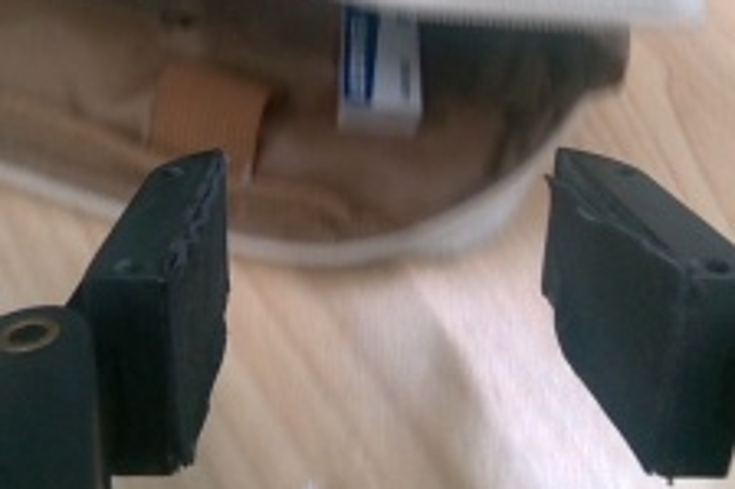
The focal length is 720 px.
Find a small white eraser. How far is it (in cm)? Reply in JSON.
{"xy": [378, 67], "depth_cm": 15.5}
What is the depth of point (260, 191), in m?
0.155
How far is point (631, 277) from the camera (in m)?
0.078
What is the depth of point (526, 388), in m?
0.146
